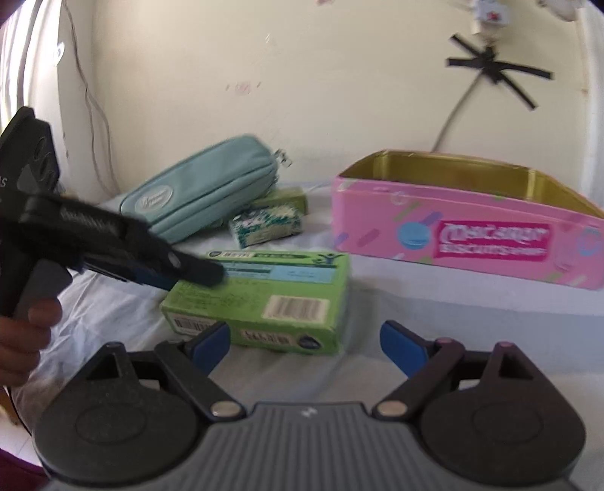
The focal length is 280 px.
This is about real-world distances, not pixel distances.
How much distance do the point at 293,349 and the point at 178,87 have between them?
2.172 ft

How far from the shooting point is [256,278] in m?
0.195

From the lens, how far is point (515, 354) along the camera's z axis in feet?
0.233

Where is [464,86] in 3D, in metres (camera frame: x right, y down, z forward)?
(0.282, -0.319, 0.377)

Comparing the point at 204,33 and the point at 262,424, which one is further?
the point at 204,33

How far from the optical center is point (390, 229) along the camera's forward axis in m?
0.240

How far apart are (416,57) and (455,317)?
463 mm

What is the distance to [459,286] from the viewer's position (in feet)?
0.676

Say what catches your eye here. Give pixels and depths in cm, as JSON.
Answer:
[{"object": "open pink tin", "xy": [464, 234], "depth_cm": 21.2}, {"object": "green rectangular cardboard box", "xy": [261, 298], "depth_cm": 17.7}]

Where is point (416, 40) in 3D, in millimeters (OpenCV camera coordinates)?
(194, -400, 360)

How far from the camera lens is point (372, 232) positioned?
24.8 centimetres

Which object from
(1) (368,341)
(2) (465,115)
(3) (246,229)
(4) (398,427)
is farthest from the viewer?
(2) (465,115)

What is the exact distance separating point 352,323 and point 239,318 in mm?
74

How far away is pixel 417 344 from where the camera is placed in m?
0.096

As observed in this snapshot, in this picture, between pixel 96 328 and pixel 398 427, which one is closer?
pixel 398 427

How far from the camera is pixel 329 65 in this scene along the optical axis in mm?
432

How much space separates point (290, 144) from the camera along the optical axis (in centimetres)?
53.7

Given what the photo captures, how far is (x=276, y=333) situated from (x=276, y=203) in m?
0.224
